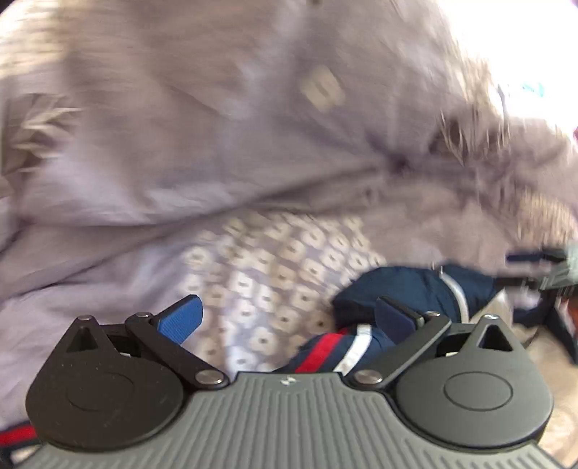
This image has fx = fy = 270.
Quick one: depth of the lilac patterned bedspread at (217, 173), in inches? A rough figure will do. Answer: 7 inches
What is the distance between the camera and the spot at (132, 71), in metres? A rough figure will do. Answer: 0.13 metres
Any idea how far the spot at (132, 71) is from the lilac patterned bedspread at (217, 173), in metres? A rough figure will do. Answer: 0.10 metres
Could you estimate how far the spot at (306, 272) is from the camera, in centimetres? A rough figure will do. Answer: 23 centimetres
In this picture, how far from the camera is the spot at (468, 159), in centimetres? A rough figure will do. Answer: 31 centimetres
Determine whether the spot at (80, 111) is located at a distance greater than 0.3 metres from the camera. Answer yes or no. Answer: no
